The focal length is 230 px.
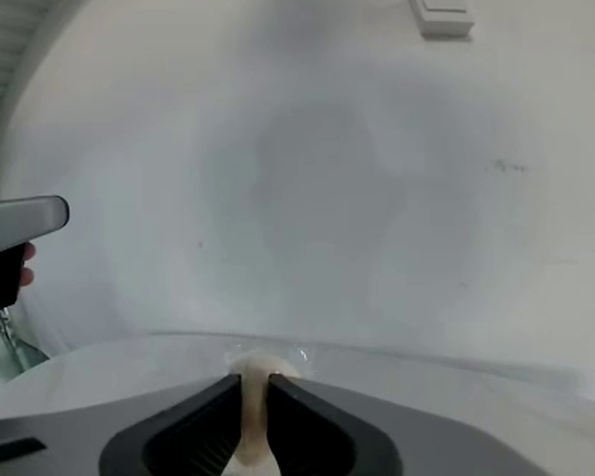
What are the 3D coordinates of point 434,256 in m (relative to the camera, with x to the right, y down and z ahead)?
(0.225, 0.026, 0.357)

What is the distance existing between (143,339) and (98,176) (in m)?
0.520

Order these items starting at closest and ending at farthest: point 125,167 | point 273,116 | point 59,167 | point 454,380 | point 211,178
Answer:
point 454,380
point 273,116
point 211,178
point 125,167
point 59,167

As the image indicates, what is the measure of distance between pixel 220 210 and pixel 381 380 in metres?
0.423

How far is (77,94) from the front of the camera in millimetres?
526

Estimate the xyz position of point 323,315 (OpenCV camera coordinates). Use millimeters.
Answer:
(51, 145, 417)

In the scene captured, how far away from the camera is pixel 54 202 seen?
0.332ft

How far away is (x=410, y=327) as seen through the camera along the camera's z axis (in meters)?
0.377

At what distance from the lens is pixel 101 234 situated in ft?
1.880

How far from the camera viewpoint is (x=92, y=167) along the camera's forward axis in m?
0.545

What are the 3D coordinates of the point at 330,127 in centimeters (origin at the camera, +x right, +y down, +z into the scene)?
(5.8, -18.3, 36.9)

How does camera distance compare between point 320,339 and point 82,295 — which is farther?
point 82,295

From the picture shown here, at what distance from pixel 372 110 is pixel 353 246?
222 millimetres

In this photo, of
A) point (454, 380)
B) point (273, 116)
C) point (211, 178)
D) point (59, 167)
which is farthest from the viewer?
point (59, 167)

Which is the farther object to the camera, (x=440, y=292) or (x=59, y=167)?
(x=59, y=167)

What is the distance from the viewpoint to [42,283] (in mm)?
863

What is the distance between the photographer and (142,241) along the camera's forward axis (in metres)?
0.520

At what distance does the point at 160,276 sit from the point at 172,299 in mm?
69

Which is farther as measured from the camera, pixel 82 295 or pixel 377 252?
pixel 82 295

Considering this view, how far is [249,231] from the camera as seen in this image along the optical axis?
433 millimetres

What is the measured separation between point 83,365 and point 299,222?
57.2cm

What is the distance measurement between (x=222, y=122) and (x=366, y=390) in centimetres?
53.1

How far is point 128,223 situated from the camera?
52.6 centimetres
